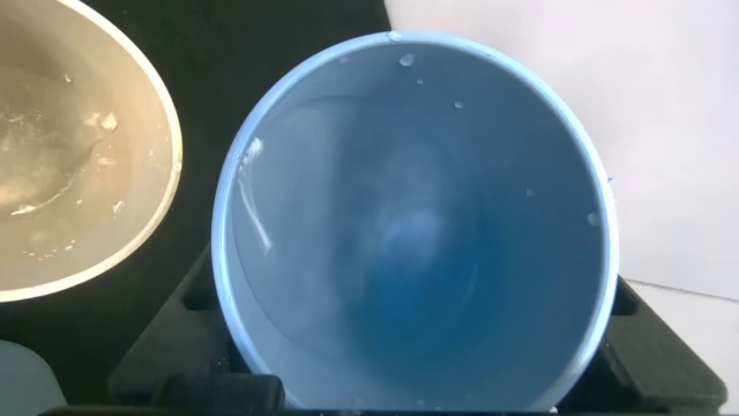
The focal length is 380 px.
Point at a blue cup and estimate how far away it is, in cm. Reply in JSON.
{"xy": [417, 238], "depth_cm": 12.4}
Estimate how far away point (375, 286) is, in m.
0.12
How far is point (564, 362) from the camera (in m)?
0.08
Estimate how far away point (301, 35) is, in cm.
27.0
